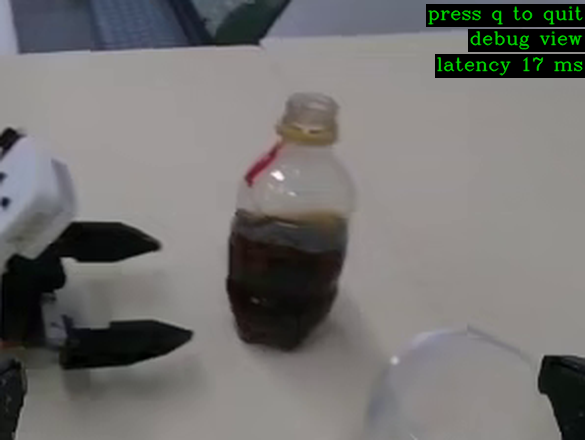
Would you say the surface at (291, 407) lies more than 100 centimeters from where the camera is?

no

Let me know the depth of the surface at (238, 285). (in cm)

44.2 centimeters

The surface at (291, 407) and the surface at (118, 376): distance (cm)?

9.9 centimeters

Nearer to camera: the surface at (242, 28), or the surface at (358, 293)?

the surface at (358, 293)

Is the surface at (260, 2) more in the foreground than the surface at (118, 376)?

no

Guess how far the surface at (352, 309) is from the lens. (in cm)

49.6 centimeters

